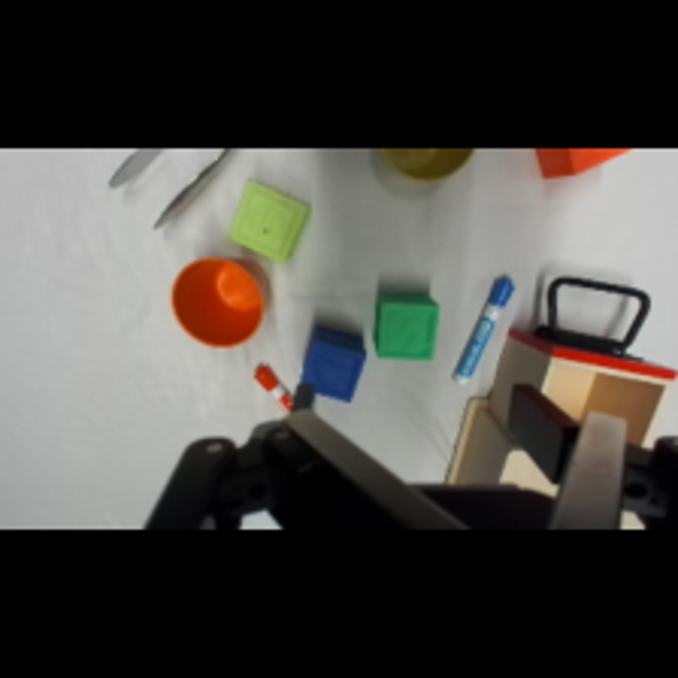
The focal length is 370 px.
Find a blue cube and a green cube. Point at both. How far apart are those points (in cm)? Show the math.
Blue cube: at (334, 361), depth ≈ 36.6 cm
Green cube: at (270, 222), depth ≈ 32.5 cm
Difference in the image plane ≈ 13.8 cm
Depth difference = 36.6 - 32.5 = 4.1 cm
Straight-line distance = √(difference in the image plane² + depth difference²) = √(13.8² + 4.1²) = 14.4 cm
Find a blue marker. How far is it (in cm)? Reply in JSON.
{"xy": [503, 289], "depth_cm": 37.6}
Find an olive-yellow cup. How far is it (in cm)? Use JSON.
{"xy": [416, 164], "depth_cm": 34.7}
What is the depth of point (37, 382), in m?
0.431
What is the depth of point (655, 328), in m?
0.400
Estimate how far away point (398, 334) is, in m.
0.354
